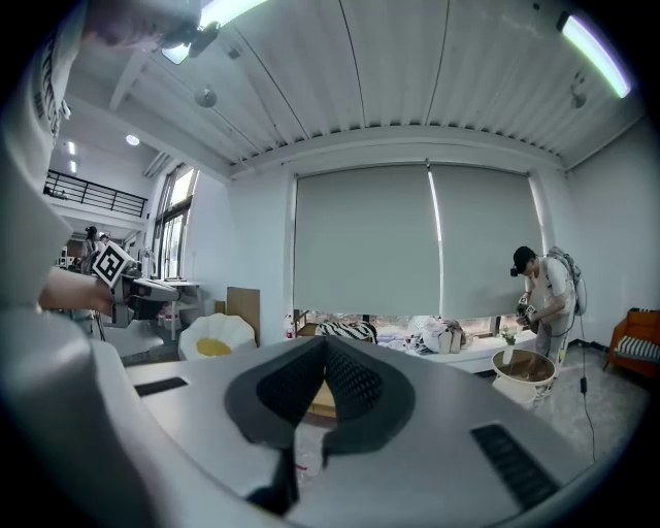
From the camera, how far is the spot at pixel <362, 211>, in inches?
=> 70.1
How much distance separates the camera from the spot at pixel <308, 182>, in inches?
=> 79.4
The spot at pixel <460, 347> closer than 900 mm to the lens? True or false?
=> False.
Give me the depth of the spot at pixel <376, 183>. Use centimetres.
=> 175.2
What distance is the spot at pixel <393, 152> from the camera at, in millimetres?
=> 1590
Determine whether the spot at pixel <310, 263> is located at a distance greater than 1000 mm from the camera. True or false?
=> True.
